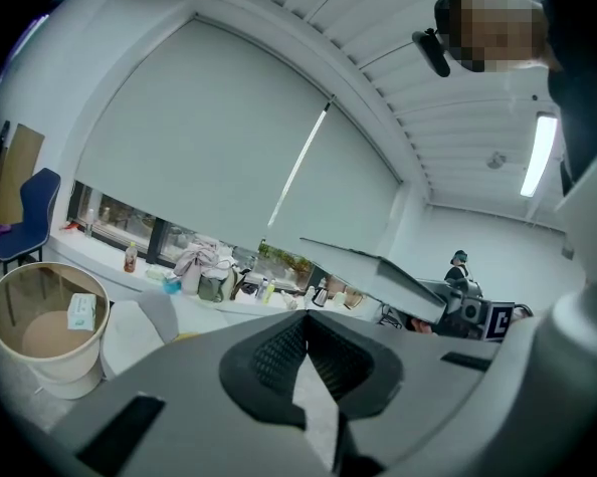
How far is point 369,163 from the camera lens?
90.1 centimetres

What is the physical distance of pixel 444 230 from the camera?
0.899m

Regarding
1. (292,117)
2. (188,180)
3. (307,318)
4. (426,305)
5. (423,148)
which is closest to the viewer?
(307,318)

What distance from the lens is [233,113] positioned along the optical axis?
0.499 metres

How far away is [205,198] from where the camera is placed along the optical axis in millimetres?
490

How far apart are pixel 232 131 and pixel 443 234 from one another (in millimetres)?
1514

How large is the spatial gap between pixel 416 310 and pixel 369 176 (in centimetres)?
97.6

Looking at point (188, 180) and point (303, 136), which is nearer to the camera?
point (188, 180)

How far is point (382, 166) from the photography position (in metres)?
0.908

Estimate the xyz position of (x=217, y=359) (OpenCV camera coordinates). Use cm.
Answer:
(-3.5, 5.1, 5.0)

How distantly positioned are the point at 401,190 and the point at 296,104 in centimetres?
87.9

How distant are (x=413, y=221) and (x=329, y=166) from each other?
2.349 ft

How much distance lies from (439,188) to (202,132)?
5.110 feet

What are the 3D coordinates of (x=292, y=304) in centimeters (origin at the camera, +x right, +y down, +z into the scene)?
(-2.3, 25.4, 55.3)

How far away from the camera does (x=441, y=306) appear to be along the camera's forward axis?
0.143m

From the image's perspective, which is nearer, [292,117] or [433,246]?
[292,117]

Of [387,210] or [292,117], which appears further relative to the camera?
[387,210]

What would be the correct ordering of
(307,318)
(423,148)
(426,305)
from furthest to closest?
(423,148)
(426,305)
(307,318)

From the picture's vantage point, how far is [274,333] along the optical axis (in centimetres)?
7.4

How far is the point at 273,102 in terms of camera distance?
1.865 feet

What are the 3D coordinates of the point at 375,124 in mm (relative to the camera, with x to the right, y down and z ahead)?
(563, -864, 890)

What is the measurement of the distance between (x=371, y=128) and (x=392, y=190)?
1.623 ft

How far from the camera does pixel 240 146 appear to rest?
53.7 cm
